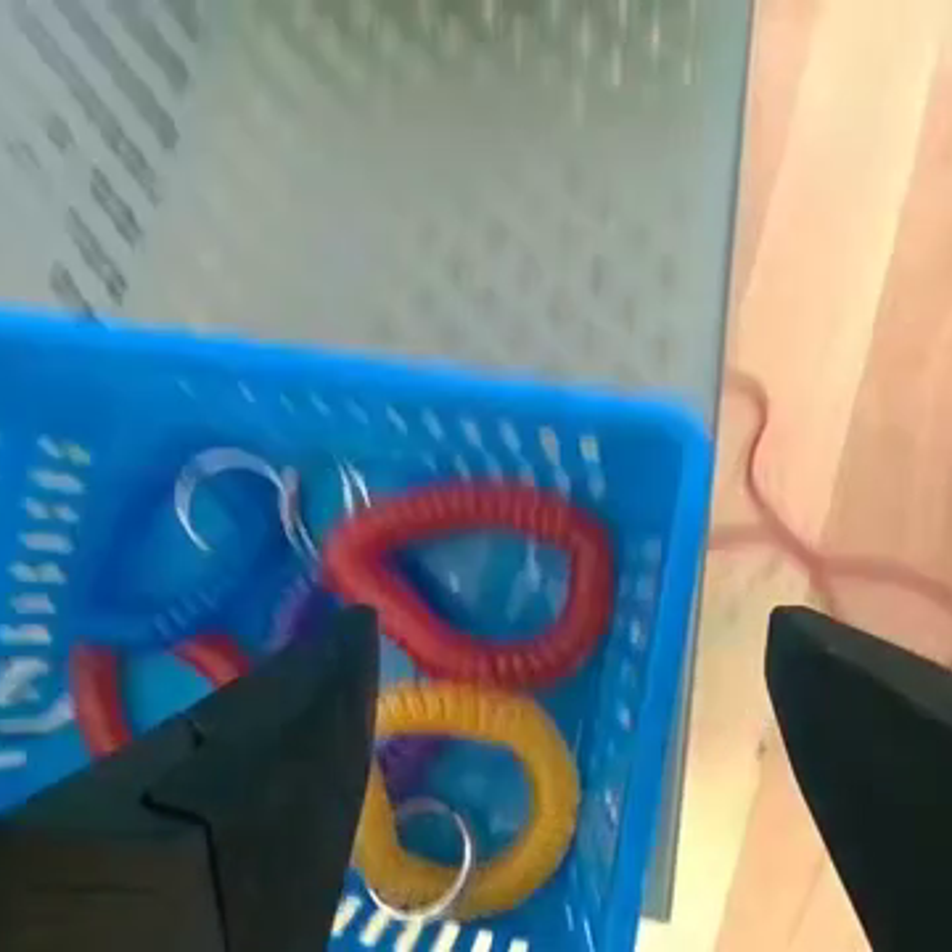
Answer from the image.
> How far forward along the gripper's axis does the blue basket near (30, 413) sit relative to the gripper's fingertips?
Still 7.1cm.
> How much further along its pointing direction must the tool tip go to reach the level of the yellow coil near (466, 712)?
Still 5.1cm.
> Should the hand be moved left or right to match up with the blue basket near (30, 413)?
Left.
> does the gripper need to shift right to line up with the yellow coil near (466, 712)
No
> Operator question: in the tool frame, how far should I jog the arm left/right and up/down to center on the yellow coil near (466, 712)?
It's 1.7cm to the left and 4.7cm down in the gripper's frame.
